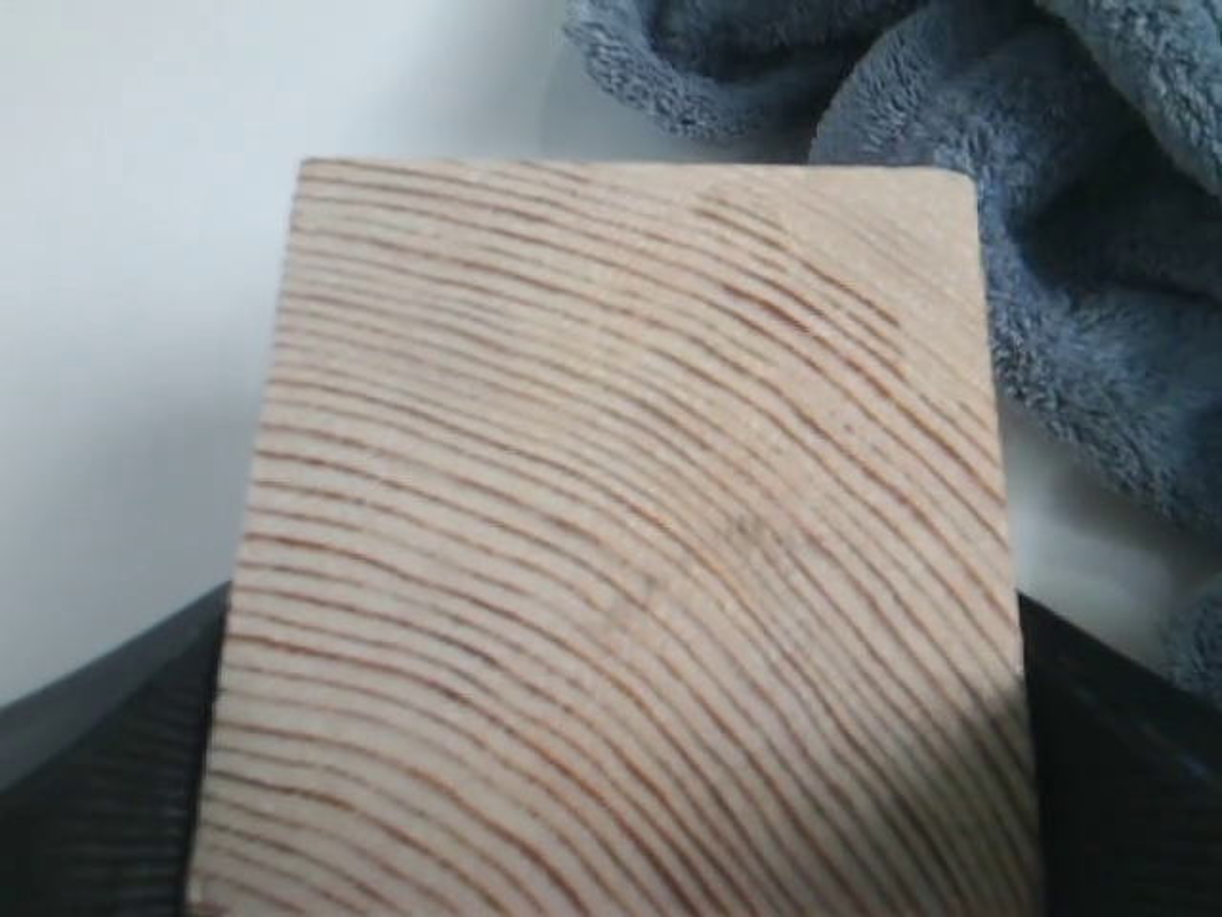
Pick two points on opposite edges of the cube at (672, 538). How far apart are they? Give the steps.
Actual span ≈ 7.2 cm
Endpoints: (243, 538), (1007, 538)
Span in the image = 1007 - 243 = 764 px
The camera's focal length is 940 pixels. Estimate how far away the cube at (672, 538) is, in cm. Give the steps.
Distance = focal length × actual span / span in the image = 940 × 7.2 / 764 = 8.9 cm
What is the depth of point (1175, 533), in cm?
16.8
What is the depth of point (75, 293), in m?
0.182
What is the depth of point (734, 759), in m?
0.084
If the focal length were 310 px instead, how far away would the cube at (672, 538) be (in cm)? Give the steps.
Distance = focal length × actual span / span in the image = 310 × 7.2 / 764 = 2.9 cm
